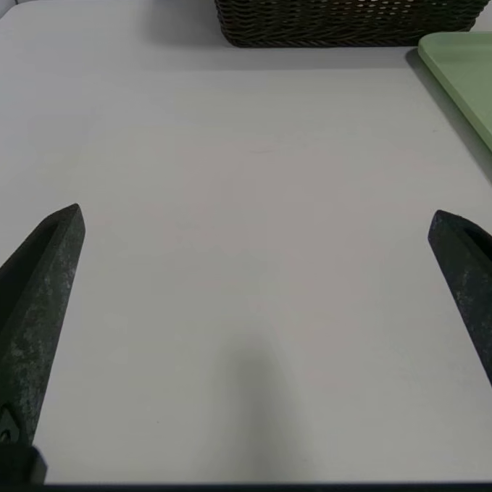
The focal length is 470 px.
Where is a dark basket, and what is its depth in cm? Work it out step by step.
Position in the image: (283, 7)
Edge pixels: (217, 8), (482, 8)
Span in pixels = 482 − 217 = 265 px
Actual span ≈ 24.1 cm
Distance = focal length × actual span / span in pixels = 470 × 24.1 / 265 = 42.7 cm
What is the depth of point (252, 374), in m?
0.19
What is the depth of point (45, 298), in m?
0.09
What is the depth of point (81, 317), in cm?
21.9
